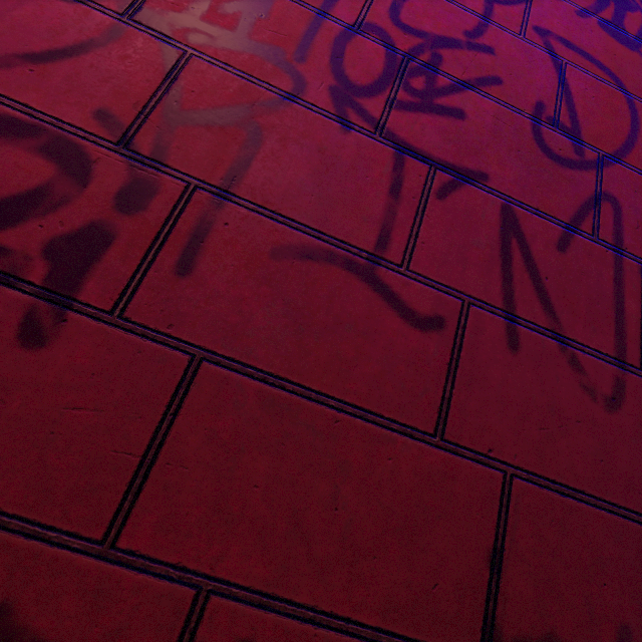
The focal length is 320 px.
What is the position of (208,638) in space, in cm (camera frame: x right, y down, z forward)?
(-26, 73, 74)

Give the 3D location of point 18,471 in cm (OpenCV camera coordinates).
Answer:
(-71, 35, 75)

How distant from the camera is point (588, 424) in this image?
109cm

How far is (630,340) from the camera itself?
123 cm

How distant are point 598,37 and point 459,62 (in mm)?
997

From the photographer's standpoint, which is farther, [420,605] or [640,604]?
[640,604]

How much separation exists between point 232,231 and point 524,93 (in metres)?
1.53

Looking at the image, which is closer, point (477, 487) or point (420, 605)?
point (420, 605)

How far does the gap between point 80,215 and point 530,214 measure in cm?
159

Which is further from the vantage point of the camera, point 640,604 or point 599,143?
point 599,143

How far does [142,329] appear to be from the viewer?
889 mm

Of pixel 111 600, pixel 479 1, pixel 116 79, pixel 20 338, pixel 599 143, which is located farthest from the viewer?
pixel 479 1

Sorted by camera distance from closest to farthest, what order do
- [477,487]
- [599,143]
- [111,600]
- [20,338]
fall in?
[111,600]
[20,338]
[477,487]
[599,143]

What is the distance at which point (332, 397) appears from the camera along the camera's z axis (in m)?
0.94

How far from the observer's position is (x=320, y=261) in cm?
105

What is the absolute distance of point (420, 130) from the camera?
4.26 ft

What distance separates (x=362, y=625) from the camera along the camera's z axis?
0.81 meters

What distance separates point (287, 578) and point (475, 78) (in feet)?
6.62

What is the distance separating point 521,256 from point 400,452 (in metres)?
0.88

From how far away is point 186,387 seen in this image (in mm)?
872

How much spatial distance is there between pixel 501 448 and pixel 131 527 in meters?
1.05

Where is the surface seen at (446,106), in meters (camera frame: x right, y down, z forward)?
(0.54, -0.91, 1.37)

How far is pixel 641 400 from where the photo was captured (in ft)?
3.83
